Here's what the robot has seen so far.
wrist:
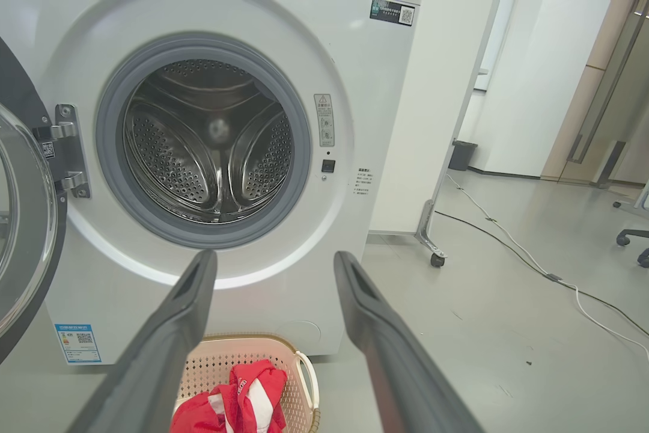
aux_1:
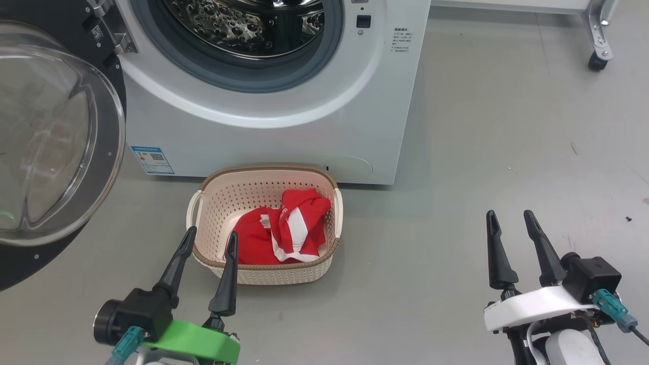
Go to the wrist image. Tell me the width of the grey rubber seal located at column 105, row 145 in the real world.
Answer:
About 0.342 meters
